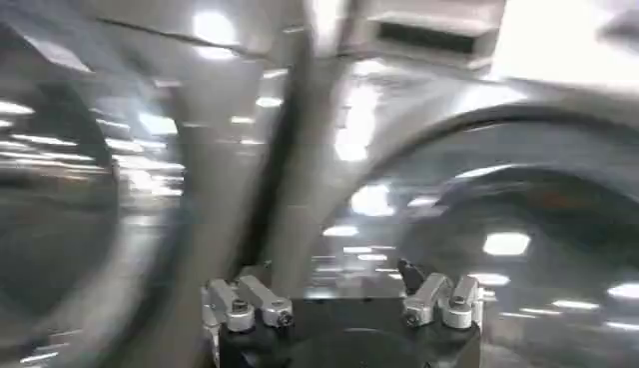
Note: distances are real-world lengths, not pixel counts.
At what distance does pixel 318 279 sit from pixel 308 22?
37.3 centimetres

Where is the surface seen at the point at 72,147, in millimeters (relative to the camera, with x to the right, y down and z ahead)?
(-376, -64, 490)

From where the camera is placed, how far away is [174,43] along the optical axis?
0.51 m

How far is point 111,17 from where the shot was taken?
1.695ft

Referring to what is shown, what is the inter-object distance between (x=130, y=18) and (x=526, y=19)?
56.9 centimetres

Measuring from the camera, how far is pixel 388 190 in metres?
0.44

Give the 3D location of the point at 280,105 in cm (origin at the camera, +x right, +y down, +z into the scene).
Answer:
(-6.3, -12.3, 47.9)

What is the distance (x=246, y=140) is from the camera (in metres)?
0.47

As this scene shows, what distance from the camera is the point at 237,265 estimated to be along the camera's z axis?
1.477 feet

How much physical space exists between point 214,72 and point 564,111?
47.7cm

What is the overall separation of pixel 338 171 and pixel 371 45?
0.609 feet

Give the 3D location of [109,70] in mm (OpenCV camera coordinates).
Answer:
(-321, -179, 491)

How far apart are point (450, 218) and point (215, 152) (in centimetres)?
33.5

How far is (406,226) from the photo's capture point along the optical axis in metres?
0.43

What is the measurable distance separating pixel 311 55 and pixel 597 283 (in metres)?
0.47

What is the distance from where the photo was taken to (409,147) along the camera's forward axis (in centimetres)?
43.7

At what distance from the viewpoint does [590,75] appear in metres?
0.39

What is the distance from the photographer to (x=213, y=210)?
46.0 cm
